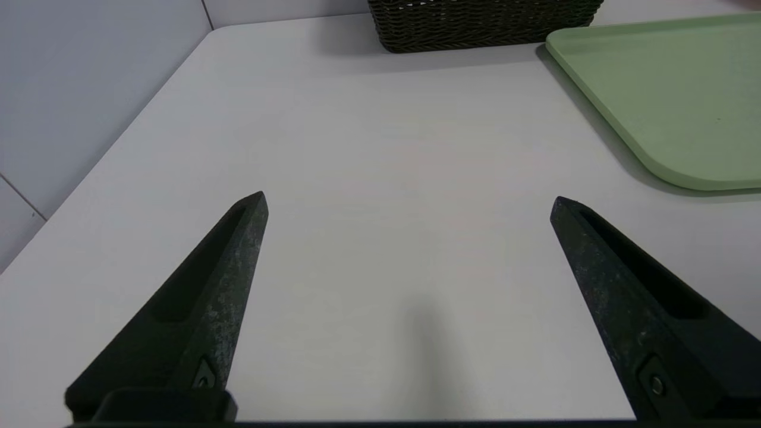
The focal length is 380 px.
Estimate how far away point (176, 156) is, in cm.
32.5
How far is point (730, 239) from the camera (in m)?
0.216
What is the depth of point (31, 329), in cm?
21.0
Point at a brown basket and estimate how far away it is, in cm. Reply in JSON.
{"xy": [421, 24], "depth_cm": 41.0}
